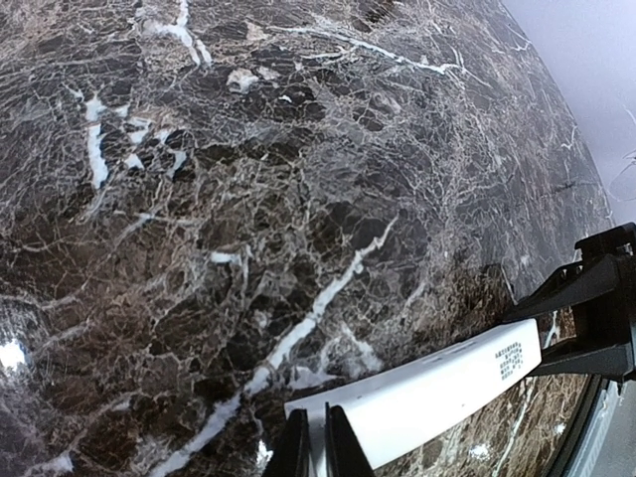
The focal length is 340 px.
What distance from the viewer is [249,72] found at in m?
0.14

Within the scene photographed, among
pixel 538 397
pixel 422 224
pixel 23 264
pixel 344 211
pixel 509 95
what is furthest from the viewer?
pixel 509 95

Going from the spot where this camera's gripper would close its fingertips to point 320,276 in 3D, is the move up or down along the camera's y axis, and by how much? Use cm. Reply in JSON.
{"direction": "up", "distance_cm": 3.9}

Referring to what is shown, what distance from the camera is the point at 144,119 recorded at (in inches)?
4.58

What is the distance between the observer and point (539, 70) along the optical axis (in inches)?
16.38

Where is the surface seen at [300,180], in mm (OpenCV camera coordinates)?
(-4, -25, 143)

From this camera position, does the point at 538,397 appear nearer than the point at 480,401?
No

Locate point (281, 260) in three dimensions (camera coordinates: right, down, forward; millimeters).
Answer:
(-11, 8, 130)

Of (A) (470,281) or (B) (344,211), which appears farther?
(A) (470,281)

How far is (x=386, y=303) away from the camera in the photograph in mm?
148

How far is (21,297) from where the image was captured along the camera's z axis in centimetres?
8.2

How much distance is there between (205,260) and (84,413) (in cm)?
6.8

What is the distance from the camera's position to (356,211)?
0.501ft

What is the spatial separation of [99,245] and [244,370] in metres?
0.07

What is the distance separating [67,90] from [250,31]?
0.313ft

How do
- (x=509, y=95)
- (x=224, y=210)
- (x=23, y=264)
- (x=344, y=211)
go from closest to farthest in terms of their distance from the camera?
(x=23, y=264) < (x=224, y=210) < (x=344, y=211) < (x=509, y=95)

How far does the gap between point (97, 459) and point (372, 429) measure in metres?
0.09

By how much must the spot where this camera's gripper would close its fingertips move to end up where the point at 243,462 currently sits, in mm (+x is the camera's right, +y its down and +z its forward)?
(-26, 25, 10)

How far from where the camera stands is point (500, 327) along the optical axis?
16.4cm

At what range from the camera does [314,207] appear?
14.3 centimetres

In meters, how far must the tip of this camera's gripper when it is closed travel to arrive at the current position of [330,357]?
0.04

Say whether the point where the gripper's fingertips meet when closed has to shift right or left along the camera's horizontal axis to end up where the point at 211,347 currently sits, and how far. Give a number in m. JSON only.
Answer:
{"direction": "left", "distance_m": 0.036}

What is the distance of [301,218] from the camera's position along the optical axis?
13.9 cm

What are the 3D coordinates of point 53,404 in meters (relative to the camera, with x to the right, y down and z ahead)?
(-0.082, 0.053, 0.078)

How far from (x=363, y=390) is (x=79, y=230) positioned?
0.11 meters

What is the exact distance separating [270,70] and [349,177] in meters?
0.07

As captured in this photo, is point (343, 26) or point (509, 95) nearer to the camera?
point (343, 26)
